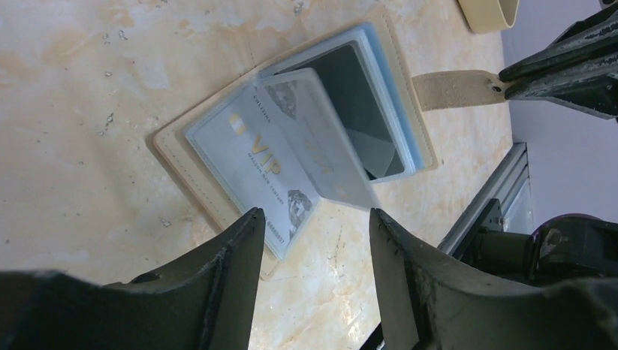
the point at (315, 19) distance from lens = 0.23 metres
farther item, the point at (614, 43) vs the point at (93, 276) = The point at (93, 276)
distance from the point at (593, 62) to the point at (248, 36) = 0.16 metres
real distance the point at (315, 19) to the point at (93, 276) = 0.20 metres
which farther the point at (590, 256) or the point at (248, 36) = The point at (590, 256)
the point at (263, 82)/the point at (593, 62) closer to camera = The point at (593, 62)
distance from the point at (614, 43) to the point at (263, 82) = 0.16 metres
